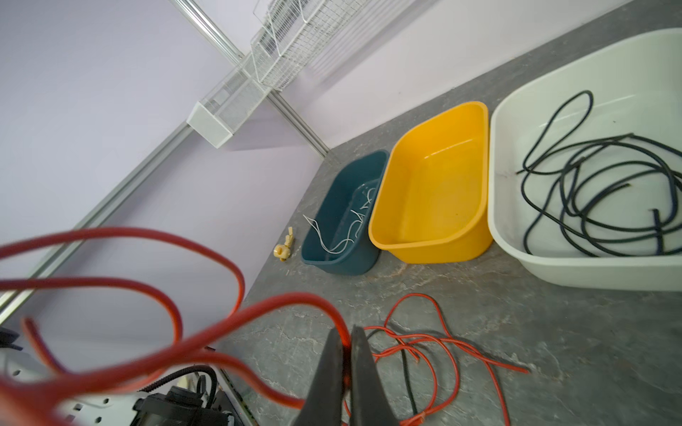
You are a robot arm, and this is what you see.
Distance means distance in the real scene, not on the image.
Input: Length of the straight line joining point (366, 394) and point (541, 348)? Roughly is fine.
Output: Around 234 mm, point to point.
Input: How far is point (348, 297) located from point (386, 86)? Roughly is fine.
Output: They're about 544 mm apart.
Input: How far is point (541, 348) from me, looking through this camera? Roughly is fine.
Output: Estimated at 207 mm.
Input: Given point (386, 86) and point (625, 165), return the one closer to the camera.
Output: Point (625, 165).
